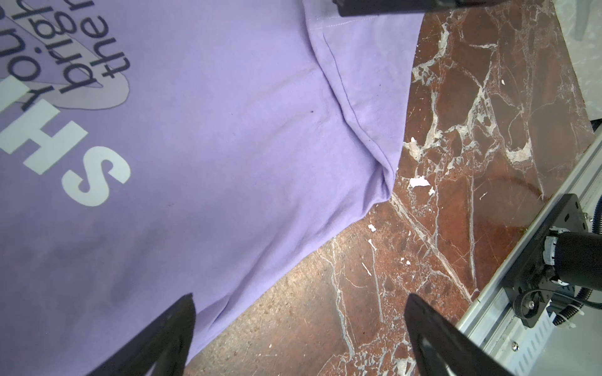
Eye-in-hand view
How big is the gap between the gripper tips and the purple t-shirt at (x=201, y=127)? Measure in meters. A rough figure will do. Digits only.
0.13
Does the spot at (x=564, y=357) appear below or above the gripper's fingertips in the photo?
below
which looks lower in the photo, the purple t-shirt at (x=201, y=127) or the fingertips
the fingertips
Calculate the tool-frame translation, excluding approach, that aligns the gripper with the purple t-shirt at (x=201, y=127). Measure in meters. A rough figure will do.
left: 0.07, up: 0.06
